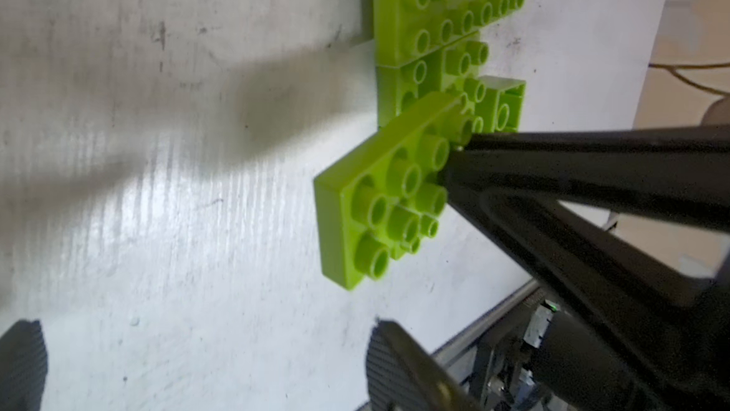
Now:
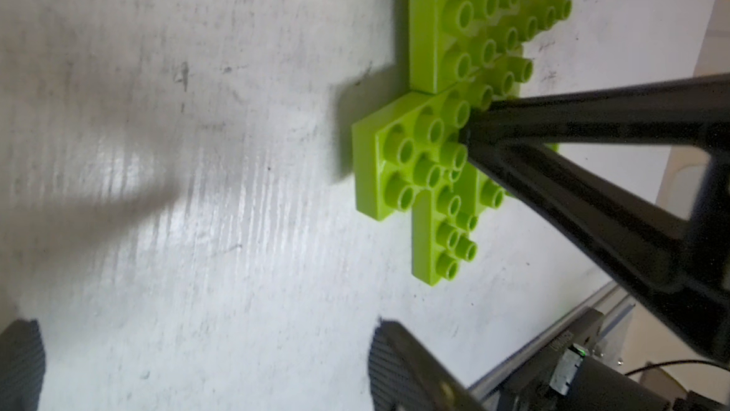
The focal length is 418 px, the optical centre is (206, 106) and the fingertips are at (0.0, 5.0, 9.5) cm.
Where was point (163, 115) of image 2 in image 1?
[143, 73]
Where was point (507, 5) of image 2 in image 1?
out of view
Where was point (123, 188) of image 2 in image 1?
[106, 143]
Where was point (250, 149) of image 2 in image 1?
[227, 108]
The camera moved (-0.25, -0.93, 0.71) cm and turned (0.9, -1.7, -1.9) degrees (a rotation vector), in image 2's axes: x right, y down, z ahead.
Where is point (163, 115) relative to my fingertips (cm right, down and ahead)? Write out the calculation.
In image 1: (143, 73)
Lens distortion: small, but non-square pixels can throw off triangulation
Depth by eye: about 10.8 cm
Right of the camera = (x - centre x) * depth / focal length = (163 - 206) * 10.8 / 418 = -1.1 cm
Down from the camera = (y - centre y) * depth / focal length = (115 - 106) * 10.8 / 418 = 0.2 cm
Offset = (right, down, depth) - fingertips = (-1.1, 0.2, 10.8) - (0.0, 5.0, 9.5) = (-1.1, -4.8, 1.3) cm
Would the fingertips close on that exact spot? no
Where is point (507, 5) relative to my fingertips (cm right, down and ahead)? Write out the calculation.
In image 1: out of view, so can't triangulate
Depth by eye: about 14.8 cm
Right of the camera: about 10.7 cm
Down from the camera: about -3.3 cm
Offset = (right, down, depth) - fingertips = (10.7, -3.3, 14.8) - (0.0, 5.0, 9.5) = (10.7, -8.3, 5.3) cm
Would the fingertips close on that exact spot? no
